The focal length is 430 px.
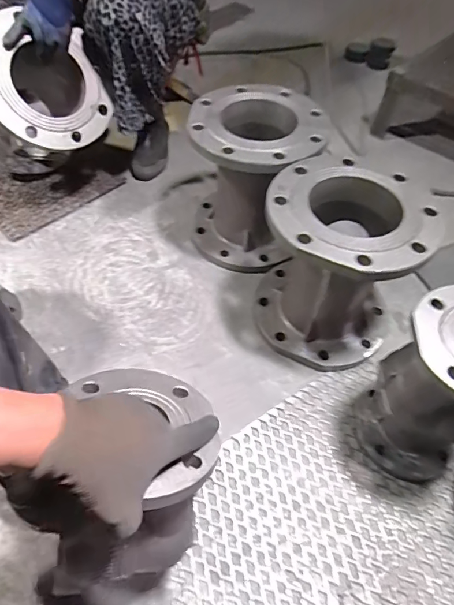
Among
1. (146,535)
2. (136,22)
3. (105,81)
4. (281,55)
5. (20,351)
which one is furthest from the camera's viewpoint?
(281,55)

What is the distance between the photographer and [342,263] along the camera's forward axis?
62.0 cm

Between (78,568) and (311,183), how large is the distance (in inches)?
24.85

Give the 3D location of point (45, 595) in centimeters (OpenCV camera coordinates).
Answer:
(-22.6, 36.7, 53.9)

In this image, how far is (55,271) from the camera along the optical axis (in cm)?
100.8

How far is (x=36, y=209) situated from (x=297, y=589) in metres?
1.024

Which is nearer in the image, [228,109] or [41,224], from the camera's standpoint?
[228,109]

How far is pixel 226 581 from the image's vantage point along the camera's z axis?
0.634 metres

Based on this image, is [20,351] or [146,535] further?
[20,351]

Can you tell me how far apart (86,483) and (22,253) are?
83.1 cm

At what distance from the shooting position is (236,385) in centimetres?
83.2

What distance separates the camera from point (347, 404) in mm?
799

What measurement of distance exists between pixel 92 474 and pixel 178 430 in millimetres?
106

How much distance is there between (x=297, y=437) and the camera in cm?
76.4

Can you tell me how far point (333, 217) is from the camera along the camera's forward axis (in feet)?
2.477

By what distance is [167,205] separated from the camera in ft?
3.736

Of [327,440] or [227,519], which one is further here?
[327,440]

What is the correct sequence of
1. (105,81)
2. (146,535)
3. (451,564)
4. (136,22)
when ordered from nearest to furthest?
1. (146,535)
2. (451,564)
3. (136,22)
4. (105,81)

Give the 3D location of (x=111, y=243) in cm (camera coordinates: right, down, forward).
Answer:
(-28.4, -14.5, 105.6)

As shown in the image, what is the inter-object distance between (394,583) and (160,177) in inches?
41.07

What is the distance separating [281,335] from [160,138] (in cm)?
64.7

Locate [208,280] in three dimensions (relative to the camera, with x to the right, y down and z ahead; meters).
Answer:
(-0.043, -0.049, 0.979)

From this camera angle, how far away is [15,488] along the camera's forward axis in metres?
0.603
